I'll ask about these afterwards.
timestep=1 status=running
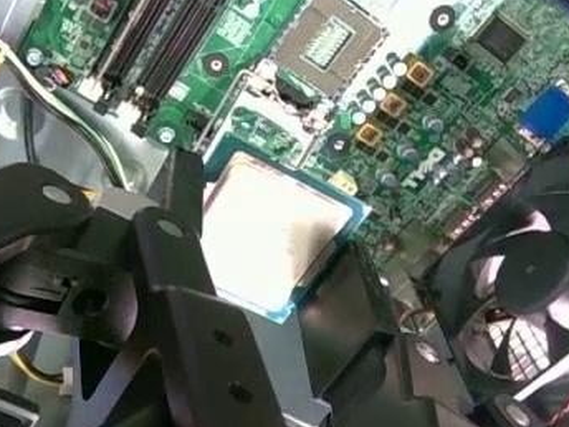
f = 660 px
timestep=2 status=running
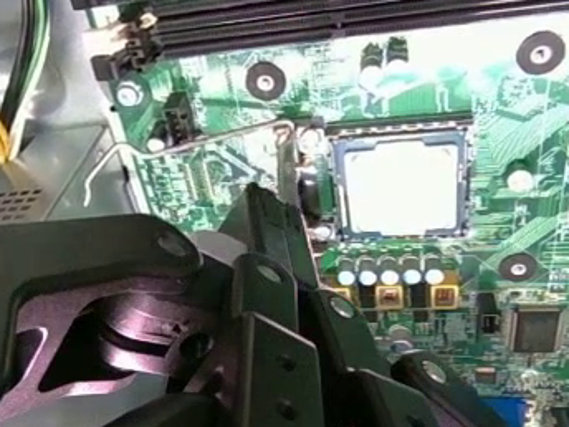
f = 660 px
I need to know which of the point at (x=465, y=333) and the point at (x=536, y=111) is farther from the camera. The point at (x=465, y=333)
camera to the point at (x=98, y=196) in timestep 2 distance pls 21.4 centimetres
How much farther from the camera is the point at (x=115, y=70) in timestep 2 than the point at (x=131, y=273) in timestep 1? 7.9 centimetres
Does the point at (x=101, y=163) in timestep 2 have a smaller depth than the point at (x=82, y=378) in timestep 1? No
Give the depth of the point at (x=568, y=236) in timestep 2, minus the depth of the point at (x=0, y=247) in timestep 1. 13.2 centimetres
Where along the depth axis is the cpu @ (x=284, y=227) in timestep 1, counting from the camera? 14.8 centimetres
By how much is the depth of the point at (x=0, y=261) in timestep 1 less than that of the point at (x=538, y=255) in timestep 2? 13.5 centimetres
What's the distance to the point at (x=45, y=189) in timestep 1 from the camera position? 10.4 centimetres
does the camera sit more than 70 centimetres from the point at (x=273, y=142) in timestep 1 No
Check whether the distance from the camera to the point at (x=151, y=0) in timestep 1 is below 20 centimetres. No
